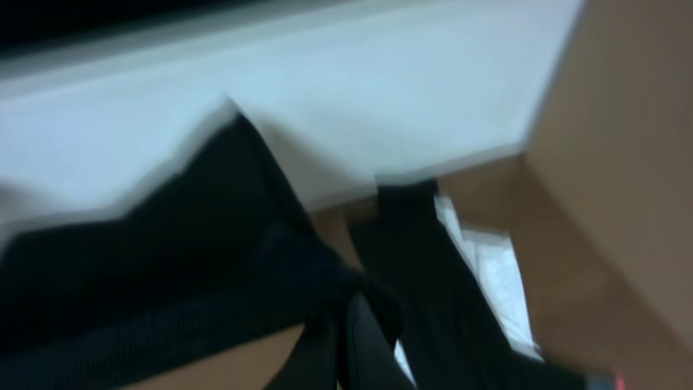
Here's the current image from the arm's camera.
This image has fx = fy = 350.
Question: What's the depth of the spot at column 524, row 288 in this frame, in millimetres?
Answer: Around 562mm.

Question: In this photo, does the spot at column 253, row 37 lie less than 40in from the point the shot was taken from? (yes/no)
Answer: Yes.

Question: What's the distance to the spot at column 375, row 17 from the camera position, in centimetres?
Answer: Around 47.4cm.

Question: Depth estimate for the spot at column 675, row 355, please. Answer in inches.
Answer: Around 19.4in.

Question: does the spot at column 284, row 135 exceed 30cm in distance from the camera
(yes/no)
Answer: Yes.

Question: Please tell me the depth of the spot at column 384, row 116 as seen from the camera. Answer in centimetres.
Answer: Around 61.4cm.

